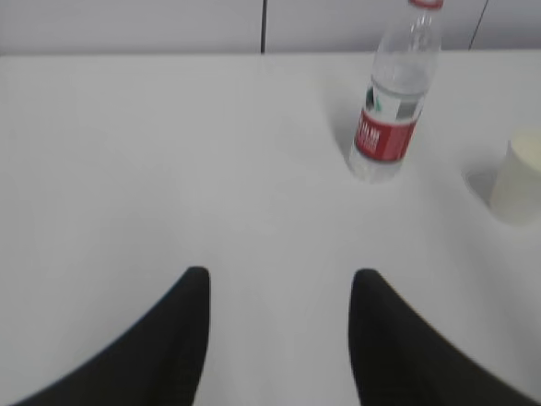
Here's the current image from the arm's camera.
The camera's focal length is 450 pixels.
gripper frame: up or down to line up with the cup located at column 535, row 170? down
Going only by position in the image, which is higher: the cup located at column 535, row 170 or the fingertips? the cup located at column 535, row 170
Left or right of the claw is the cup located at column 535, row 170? right
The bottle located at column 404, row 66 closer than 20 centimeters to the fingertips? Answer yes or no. no
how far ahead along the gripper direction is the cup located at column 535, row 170 approximately 31.4 centimeters
